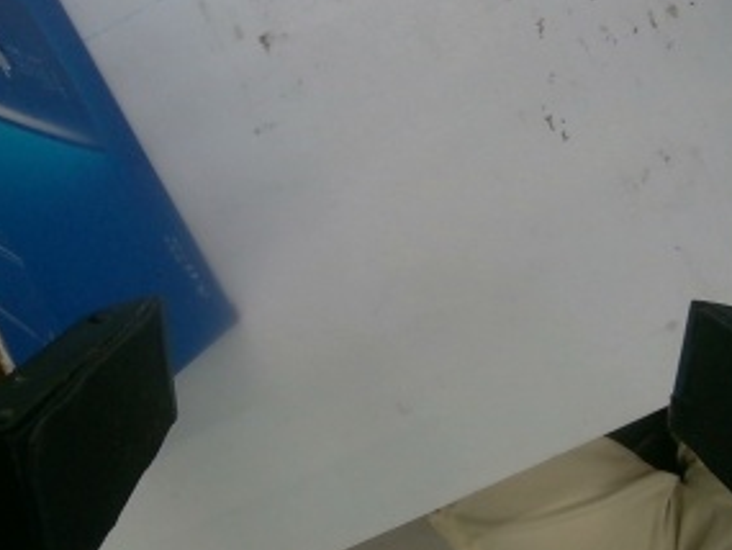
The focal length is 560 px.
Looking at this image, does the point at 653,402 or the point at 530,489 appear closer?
the point at 653,402

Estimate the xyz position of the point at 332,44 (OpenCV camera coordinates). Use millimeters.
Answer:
(-16, -111, 268)

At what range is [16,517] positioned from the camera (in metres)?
0.061

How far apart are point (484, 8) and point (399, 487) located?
24.6 centimetres

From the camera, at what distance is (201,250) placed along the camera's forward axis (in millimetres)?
281

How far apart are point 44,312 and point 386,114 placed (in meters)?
0.182

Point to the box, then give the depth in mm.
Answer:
(14, 168), 162 mm

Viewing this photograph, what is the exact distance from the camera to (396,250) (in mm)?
282

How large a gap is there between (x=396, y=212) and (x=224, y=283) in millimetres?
95

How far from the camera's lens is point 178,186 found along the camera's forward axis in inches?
10.91

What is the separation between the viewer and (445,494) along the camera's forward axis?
0.299m

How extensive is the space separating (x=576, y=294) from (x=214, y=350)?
0.621 feet

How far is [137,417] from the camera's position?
0.085m

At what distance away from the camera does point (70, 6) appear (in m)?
0.265

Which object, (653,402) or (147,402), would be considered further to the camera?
(653,402)

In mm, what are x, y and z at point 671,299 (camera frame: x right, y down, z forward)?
(157, 13, 286)

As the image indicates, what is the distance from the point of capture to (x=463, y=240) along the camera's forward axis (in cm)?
28.2

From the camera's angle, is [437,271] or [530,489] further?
[530,489]
